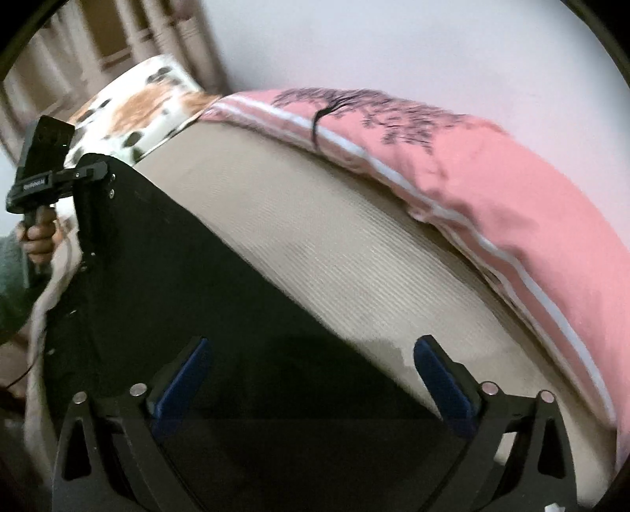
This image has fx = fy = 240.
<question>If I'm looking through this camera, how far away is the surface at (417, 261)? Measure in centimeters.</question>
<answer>Looks like 18.4 cm.</answer>
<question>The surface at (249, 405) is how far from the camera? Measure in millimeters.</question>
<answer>145 mm, roughly.</answer>
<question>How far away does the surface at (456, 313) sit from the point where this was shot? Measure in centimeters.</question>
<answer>Roughly 16.0 cm from the viewpoint.</answer>
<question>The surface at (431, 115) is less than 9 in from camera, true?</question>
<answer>yes</answer>
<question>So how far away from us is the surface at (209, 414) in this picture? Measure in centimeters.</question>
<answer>14.2 cm or so.</answer>
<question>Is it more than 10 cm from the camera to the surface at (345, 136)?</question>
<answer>yes</answer>
